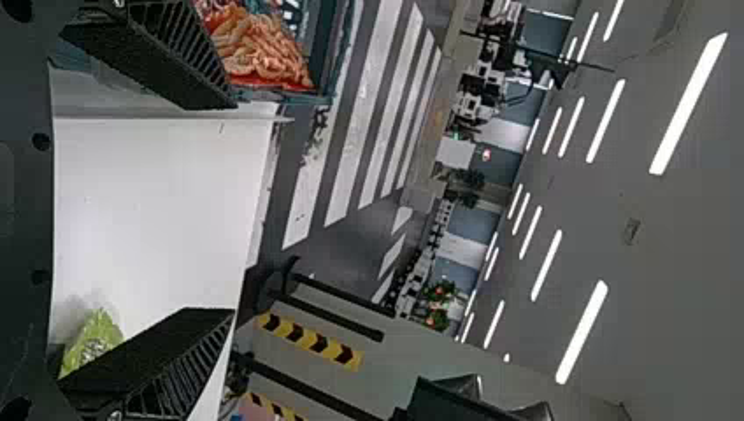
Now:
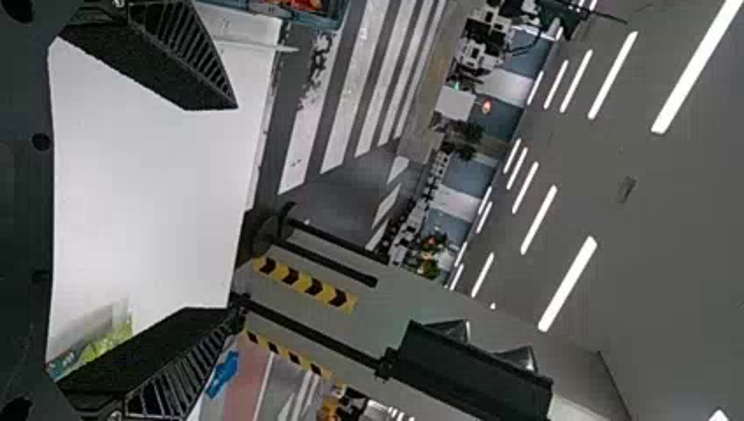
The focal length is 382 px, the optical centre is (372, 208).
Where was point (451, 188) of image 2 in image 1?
[457, 235]
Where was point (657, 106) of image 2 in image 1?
[652, 148]
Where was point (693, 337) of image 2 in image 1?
[722, 388]
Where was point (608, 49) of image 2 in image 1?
[598, 97]
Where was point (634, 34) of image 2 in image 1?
[622, 81]
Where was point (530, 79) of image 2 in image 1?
[527, 126]
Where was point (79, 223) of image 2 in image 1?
[80, 296]
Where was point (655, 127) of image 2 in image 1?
[652, 169]
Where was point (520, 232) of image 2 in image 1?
[528, 278]
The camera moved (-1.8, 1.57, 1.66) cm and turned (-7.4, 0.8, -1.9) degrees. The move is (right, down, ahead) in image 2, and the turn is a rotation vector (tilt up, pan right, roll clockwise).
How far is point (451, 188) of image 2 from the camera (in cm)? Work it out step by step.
In image 1: (457, 235)
Lens distortion: small
Without the rotation = (457, 235) rotated by (7.4, -0.8, 1.9) degrees = (451, 188)
Shift in x = 451 − 451 = 0 px, too small to triangulate
Depth by eye ≈ 1549.4 cm
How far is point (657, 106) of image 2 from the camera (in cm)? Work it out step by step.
In image 1: (652, 148)
Lens distortion: small
Without the rotation = (652, 148) rotated by (7.4, -0.8, 1.9) degrees = (654, 107)
Shift in x = 654 − 657 = -3 px, too small to triangulate
Depth by eye ≈ 374.9 cm
